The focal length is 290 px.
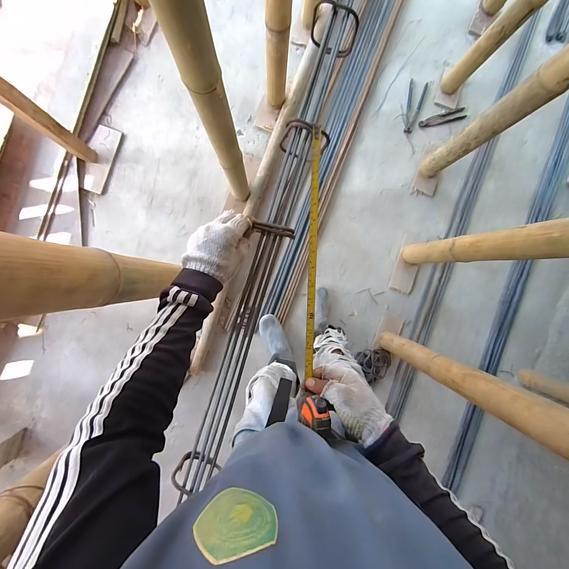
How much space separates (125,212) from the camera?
140.0cm

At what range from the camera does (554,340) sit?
1325 millimetres

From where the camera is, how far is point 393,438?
408 mm

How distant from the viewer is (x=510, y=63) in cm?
133.7

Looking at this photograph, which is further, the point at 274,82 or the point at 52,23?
the point at 52,23

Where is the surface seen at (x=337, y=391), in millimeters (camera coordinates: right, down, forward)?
(78, 157, 430)

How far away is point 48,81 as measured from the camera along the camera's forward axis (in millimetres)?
1343

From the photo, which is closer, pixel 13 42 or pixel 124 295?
pixel 124 295

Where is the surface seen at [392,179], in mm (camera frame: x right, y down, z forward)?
(515, -502, 1392)

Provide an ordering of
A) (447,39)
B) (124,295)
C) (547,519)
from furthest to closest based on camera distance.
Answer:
(447,39) > (547,519) > (124,295)

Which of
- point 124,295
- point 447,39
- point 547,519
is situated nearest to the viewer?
point 124,295

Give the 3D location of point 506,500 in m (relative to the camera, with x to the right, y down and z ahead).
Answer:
(1.006, 0.979, 1.323)

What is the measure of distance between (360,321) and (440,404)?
0.553m

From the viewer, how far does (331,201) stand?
136.6 centimetres

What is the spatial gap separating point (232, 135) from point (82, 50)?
45.39 inches

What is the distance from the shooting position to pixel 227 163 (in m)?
0.884

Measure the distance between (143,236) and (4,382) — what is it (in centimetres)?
100.6

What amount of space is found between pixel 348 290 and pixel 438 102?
0.974 metres

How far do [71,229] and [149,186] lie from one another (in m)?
0.415

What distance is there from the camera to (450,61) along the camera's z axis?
1360 mm

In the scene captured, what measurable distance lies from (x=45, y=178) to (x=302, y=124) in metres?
1.424

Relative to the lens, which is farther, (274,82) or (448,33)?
(448,33)

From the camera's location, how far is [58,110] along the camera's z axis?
1.325m
